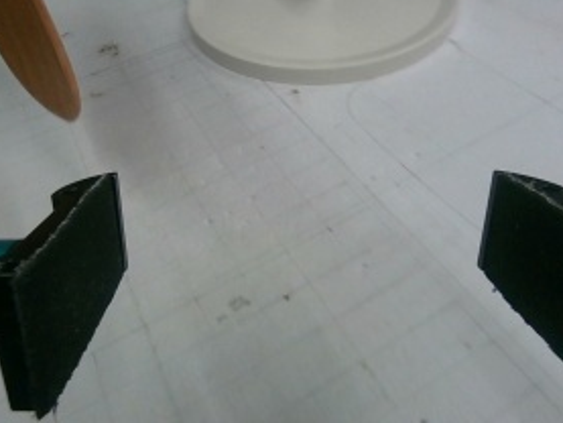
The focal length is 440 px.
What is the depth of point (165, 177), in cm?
24.7
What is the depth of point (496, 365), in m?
0.166
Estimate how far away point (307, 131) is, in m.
0.260
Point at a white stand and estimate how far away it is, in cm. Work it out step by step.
Location: (330, 19)
Edge pixels: (190, 9), (456, 9)
Apparent span = 456 - 190 = 266 px
Actual span ~ 19.7 cm
Distance from the camera = focal length * actual span / apparent span = 440 * 19.7 / 266 = 32.6 cm
